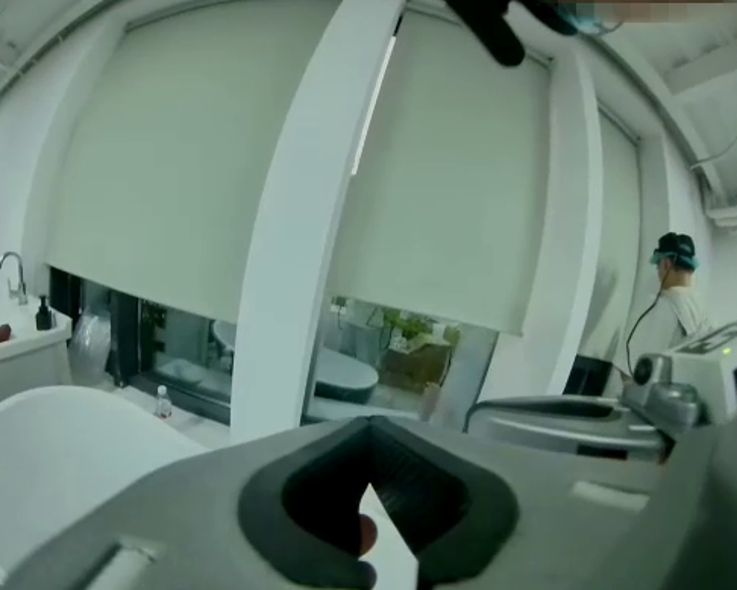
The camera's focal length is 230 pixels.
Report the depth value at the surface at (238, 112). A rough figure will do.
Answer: about 66 centimeters
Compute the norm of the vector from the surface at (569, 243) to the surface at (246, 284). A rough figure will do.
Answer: about 108 centimeters
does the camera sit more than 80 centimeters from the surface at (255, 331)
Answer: no
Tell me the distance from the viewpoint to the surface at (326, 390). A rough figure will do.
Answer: about 127 centimeters
